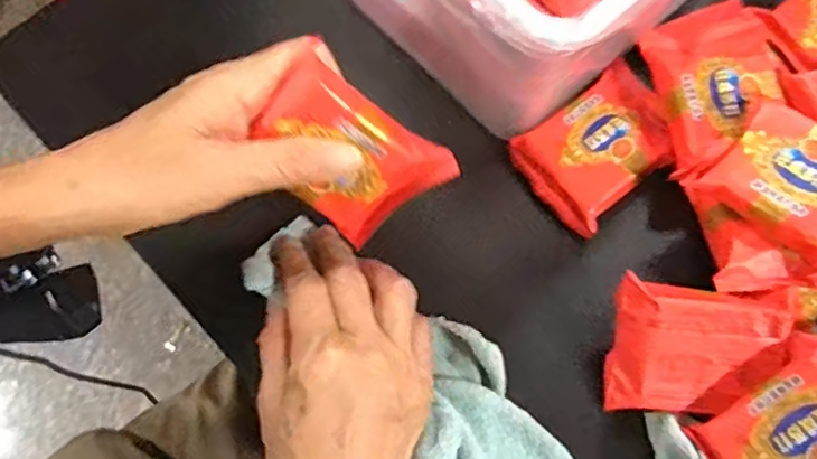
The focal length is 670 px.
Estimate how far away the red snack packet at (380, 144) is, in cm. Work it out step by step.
Opposite edges: (296, 60), (438, 186)
Actual size: about 8.7 cm
Apparent size = sqrt((438 - 296)^2 + (186 - 60)^2) = 190 px
Depth = focal length * actual size / apparent size = 670 * 8.7 / 190 = 30.7 cm
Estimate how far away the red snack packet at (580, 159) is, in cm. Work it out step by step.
Opposite edges: (539, 198), (653, 91)
Actual size: about 8.7 cm
Apparent size = sqrt((653 - 539)^2 + (198 - 91)^2) = 156 px
Depth = focal length * actual size / apparent size = 670 * 8.7 / 156 = 37.4 cm
